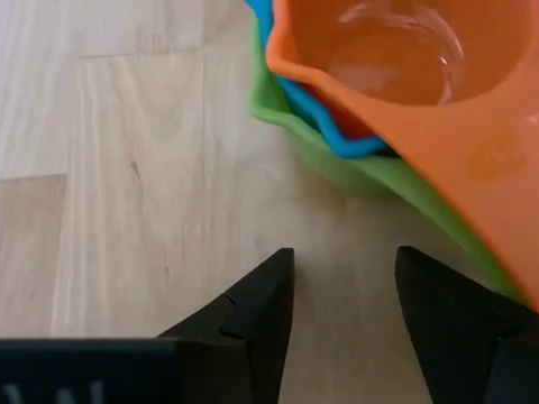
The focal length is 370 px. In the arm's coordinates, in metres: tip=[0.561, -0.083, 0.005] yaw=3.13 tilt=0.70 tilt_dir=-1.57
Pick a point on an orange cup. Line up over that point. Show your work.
Orange cup: pixel (425, 67)
Spot straight below the gripper: (348, 268)
Gap right in the picture ≈ 0.019 m
Gap up in the picture ≈ 0.048 m
Picture right, in the arm's axes = (cos(yaw), sin(yaw)) = (cos(3.13), sin(3.13)) = (-1.000, 0.012)
Picture up, in the arm's axes = (-sin(yaw), cos(yaw)) = (-0.012, -1.000)
Move = gap right · picture right + gap up · picture up = 0.019 · (-1.000, 0.012) + 0.048 · (-0.012, -1.000) = (-0.020, -0.048) m
Target = tip + move = (0.561, -0.083) + (-0.020, -0.048) = (0.541, -0.131) m
Length of the move = √((-0.020)² + (-0.048)²) = 0.052 m
Lined up before moving (within 0.02 m)? 0.052 ≥ 0.02, so no
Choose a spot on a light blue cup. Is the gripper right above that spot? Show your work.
Light blue cup: pixel (329, 128)
Spot straight below the gripper: (348, 268)
Gap right in the picture ≈ -0.006 m
Gap up in the picture ≈ 0.020 m
Picture right, in the arm's axes = (cos(yaw), sin(yaw)) = (cos(3.13), sin(3.13)) = (-1.000, 0.012)
Picture up, in the arm's axes = (-sin(yaw), cos(yaw)) = (-0.012, -1.000)
Move = gap right · picture right + gap up · picture up = -0.006 · (-1.000, 0.012) + 0.020 · (-0.012, -1.000) = (0.006, -0.020) m
Target = tip + move = (0.561, -0.083) + (0.006, -0.020) = (0.567, -0.103) m
Length of the move = √(0.006² + (-0.020)²) = 0.021 m
Lined up (within 0.02 m)? 0.021 ≥ 0.02, so no
